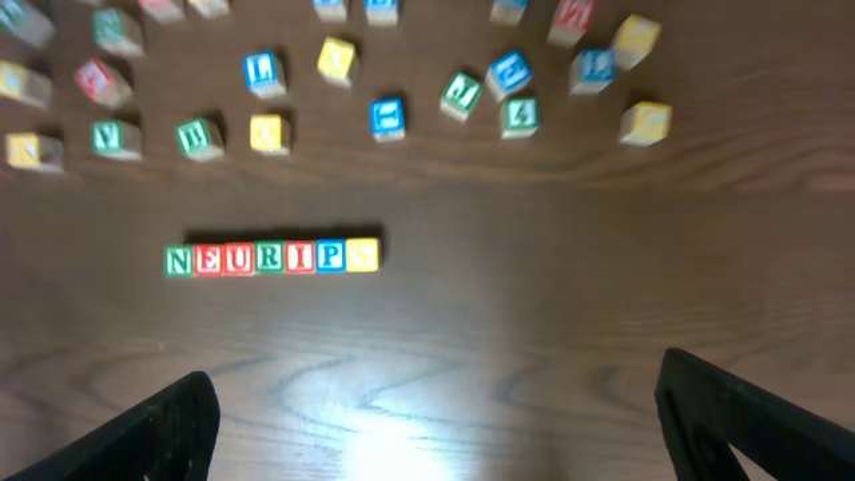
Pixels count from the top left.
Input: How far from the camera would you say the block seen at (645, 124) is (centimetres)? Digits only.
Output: 40.6
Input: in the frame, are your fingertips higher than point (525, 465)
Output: Yep
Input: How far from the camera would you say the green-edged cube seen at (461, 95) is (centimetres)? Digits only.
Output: 41.2
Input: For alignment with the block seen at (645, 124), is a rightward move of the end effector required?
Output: Yep
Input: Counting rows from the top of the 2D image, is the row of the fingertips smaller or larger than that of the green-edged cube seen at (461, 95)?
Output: Larger
